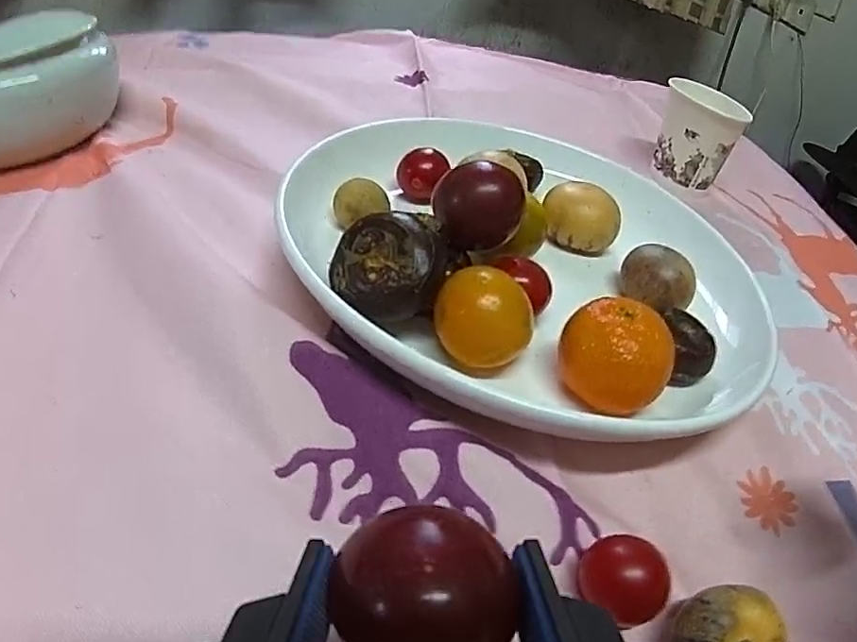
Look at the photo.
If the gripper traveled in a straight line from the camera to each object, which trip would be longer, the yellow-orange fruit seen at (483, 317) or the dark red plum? the yellow-orange fruit
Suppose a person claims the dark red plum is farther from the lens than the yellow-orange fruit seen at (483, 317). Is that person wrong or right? wrong
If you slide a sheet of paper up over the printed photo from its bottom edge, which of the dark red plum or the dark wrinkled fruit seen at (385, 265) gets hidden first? the dark red plum
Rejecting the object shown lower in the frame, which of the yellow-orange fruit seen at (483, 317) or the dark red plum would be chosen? the yellow-orange fruit
